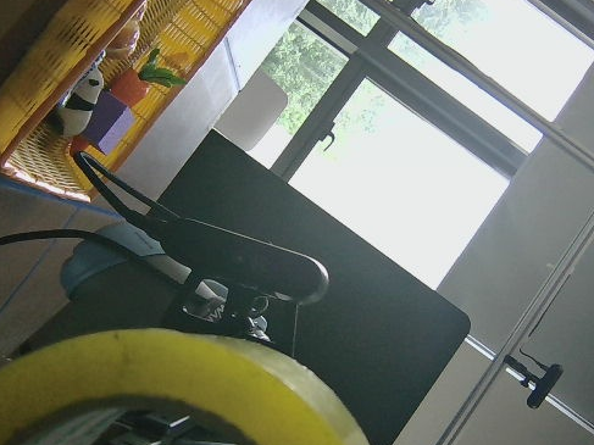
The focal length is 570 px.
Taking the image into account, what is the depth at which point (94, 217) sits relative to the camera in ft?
3.529

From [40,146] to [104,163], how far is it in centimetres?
10.9

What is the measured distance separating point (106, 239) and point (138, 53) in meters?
0.420

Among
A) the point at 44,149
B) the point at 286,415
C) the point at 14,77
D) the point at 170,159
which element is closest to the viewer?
the point at 286,415

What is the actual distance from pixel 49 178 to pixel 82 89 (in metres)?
0.120

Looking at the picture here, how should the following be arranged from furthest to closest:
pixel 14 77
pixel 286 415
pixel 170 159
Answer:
pixel 170 159
pixel 14 77
pixel 286 415

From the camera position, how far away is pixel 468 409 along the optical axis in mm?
1388

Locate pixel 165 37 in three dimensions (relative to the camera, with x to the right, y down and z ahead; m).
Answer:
(-0.187, -0.265, 0.822)

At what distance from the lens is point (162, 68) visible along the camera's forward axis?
78.8cm

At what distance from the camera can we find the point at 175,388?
192mm

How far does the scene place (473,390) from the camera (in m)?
1.400

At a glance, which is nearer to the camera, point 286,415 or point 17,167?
point 286,415

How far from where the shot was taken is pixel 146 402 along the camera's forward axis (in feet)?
0.638

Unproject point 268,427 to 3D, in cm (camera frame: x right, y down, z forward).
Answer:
(-0.9, 6.6, 18.2)

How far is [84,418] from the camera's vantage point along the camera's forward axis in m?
0.201

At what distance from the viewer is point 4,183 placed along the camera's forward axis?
712 mm

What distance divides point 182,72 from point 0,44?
0.319 meters

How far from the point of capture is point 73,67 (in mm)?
557

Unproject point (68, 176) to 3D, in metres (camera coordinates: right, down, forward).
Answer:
(-0.301, -0.061, 0.765)

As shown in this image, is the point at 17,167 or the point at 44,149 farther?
the point at 44,149

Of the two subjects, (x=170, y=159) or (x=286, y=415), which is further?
(x=170, y=159)

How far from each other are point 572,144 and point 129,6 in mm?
1222

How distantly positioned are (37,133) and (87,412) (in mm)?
578
